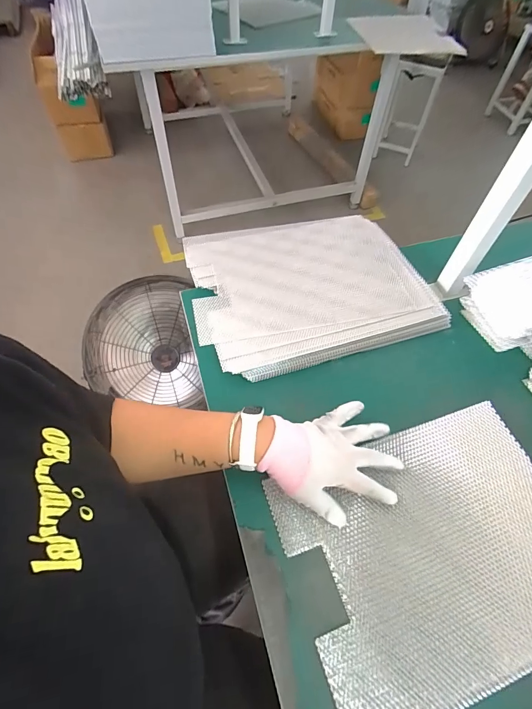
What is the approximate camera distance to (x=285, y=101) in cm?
231.4

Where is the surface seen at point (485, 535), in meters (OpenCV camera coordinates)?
(0.252, 0.209, 0.422)

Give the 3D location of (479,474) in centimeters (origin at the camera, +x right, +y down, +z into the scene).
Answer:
(26.7, 15.0, 45.8)

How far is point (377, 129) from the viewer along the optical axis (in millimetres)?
1745

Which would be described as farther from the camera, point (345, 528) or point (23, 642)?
point (345, 528)

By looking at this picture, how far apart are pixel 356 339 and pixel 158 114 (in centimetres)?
133.6

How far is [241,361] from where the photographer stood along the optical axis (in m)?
0.510

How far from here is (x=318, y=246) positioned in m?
0.626

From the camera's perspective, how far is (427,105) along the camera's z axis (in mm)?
1868

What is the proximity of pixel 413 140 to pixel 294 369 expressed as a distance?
2.090m

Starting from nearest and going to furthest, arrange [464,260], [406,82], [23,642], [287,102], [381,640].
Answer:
[23,642]
[381,640]
[464,260]
[406,82]
[287,102]

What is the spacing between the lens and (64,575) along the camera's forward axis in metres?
0.224

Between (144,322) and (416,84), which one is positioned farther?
(416,84)

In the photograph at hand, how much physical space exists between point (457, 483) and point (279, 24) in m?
1.602

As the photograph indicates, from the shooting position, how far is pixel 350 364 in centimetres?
55.1

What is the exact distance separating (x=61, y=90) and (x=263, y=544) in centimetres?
168.9

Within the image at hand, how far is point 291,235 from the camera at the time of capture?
0.653 metres

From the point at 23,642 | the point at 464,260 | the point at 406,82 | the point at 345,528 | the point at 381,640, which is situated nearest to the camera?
the point at 23,642

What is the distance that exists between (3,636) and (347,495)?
0.339m

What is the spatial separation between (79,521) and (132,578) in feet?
0.188

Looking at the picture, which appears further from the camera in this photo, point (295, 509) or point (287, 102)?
point (287, 102)

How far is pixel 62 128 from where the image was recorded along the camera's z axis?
2009 millimetres

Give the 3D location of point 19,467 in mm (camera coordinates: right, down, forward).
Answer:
(-157, 72, 233)
